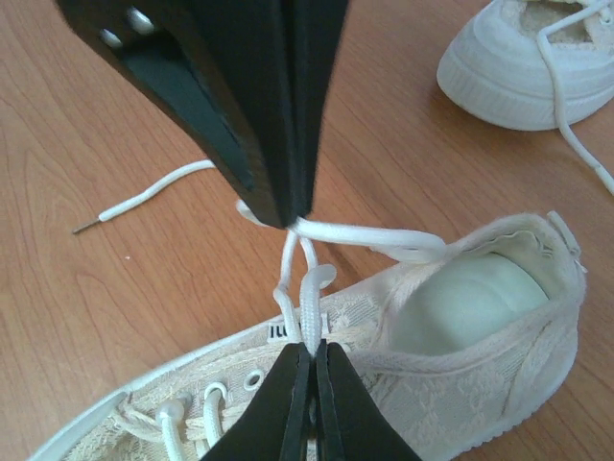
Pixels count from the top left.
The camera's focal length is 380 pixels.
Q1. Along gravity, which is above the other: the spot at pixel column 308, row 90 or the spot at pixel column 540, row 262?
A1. the spot at pixel column 308, row 90

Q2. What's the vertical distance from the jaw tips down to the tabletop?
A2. ~10.3 centimetres

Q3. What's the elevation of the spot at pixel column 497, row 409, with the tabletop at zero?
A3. ~6.2 centimetres

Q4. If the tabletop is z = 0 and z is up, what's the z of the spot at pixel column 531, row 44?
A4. ~5.3 centimetres

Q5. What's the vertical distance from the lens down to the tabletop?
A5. ~20.4 centimetres

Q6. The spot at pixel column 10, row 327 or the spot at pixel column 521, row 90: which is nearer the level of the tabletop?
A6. the spot at pixel column 10, row 327

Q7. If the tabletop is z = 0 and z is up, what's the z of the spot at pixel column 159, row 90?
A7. ~13.1 centimetres

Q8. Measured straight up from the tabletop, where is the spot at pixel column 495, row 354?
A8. ~7.5 centimetres

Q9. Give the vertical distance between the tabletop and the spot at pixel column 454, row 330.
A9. ~5.4 centimetres

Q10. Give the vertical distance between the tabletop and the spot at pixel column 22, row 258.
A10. ~0.0 centimetres

